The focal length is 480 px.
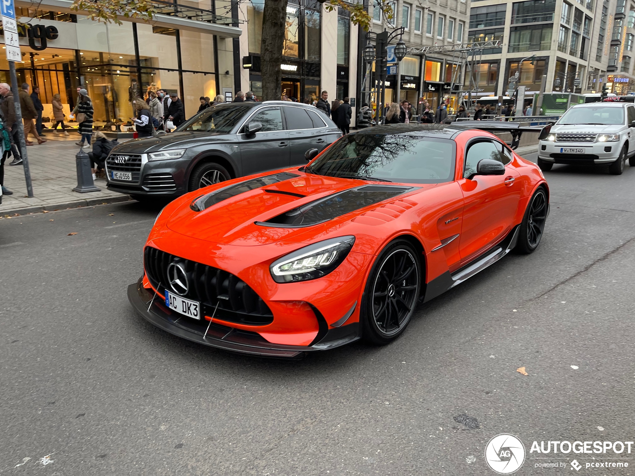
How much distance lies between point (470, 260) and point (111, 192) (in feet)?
24.1

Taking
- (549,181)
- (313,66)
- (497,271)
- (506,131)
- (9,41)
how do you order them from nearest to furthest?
(497,271), (9,41), (549,181), (506,131), (313,66)

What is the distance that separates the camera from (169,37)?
68.3ft

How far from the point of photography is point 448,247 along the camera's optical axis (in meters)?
3.89

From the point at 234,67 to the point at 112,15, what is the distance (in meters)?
13.0

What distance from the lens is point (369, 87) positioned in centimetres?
3244

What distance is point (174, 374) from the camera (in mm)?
3033

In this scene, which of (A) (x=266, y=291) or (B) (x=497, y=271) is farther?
(B) (x=497, y=271)

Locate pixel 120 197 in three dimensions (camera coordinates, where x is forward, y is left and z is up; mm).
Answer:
(8805, 3644, 760)

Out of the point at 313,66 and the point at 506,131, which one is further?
the point at 313,66

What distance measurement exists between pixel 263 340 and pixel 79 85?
799 inches

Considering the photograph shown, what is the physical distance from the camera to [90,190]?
9047mm

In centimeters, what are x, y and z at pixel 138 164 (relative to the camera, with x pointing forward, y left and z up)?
(738, 278, 114)

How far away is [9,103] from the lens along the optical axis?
12133 millimetres

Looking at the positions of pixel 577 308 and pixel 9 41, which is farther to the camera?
pixel 9 41

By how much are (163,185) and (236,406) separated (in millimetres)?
5278

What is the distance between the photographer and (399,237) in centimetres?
331

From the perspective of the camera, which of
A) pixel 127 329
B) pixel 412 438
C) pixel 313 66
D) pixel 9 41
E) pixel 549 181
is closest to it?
pixel 412 438

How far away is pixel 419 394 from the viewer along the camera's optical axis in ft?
9.36

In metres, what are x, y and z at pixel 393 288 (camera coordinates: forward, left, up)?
(3.40, -0.55, -0.36)

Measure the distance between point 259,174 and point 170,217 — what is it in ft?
4.60

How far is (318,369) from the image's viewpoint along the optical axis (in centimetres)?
312

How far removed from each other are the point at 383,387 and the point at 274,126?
652cm
